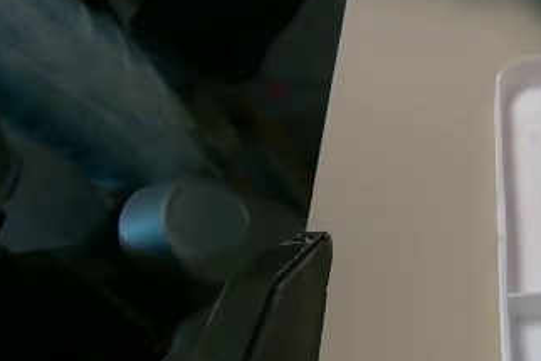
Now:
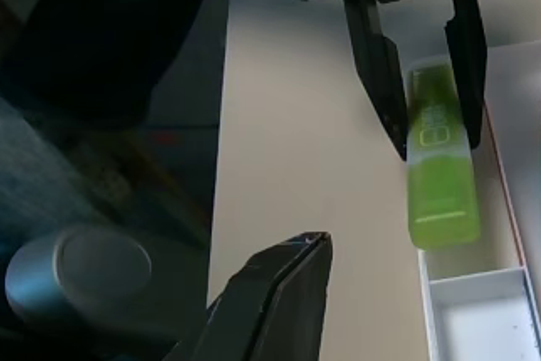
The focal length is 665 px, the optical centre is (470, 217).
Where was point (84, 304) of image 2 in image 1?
[185, 254]
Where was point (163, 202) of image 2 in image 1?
[269, 155]
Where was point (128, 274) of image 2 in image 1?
[227, 228]
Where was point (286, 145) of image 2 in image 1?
[383, 128]
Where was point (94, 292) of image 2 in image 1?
[195, 242]
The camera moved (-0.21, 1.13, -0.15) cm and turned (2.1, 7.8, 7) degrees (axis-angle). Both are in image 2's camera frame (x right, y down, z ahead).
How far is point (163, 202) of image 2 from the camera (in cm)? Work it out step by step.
In image 1: (269, 155)
Lens distortion: small
Corrected for the turn = (269, 155) rotated by (-2.1, -7.8, -7) degrees = (161, 209)
Shift in y = 209 − 202 = 7 px, too small to triangulate
Depth ≈ 111.5 cm
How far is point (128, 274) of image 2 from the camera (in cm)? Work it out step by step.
In image 1: (227, 228)
Lens distortion: small
Corrected for the turn = (227, 228) rotated by (-2.1, -7.8, -7) degrees = (123, 291)
Shift in y = 291 − 274 = 17 px
Pixels from centre = 291 − 217 = 74 px
Depth = (focal length × move down − pixels from centre × move ahead) / shift = (665 × 1.13 − 74 × (-0.15)) / 17 = (751.45 − (-11.1)) / 17 = 762.55 / 17 = 44.9 cm
